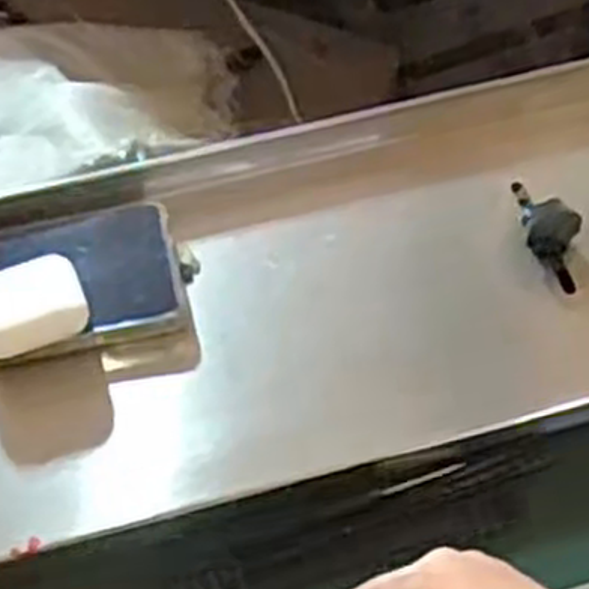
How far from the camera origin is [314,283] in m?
0.547

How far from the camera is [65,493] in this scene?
0.495 metres

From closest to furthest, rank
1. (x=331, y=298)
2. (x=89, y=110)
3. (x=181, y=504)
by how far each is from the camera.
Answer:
1. (x=181, y=504)
2. (x=331, y=298)
3. (x=89, y=110)

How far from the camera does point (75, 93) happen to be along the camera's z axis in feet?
3.498

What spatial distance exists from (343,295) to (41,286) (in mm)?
144

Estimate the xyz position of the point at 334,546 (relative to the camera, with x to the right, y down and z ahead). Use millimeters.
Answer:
(18, 113, 492)

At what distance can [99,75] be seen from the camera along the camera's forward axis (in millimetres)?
1103

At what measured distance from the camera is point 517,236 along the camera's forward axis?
21.94 inches

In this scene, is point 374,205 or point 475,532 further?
point 374,205

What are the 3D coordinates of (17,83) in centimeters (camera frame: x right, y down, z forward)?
(-26.2, -19.8, 107.2)

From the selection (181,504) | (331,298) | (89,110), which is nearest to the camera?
(181,504)

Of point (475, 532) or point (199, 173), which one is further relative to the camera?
point (199, 173)

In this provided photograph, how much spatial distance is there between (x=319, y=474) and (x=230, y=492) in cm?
4.2

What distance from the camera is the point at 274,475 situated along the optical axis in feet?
1.655

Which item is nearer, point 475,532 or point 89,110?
point 475,532

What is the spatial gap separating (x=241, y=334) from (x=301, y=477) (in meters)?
0.076

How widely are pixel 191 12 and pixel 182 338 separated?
2.500ft

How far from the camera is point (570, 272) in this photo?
55.3 centimetres

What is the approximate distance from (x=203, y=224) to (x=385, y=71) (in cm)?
69.3

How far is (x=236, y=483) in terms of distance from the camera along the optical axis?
1.645ft

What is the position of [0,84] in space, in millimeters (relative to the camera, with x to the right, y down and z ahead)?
(-279, -198, 1079)

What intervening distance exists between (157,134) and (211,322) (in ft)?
1.721

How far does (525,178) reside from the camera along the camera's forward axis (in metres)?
0.582
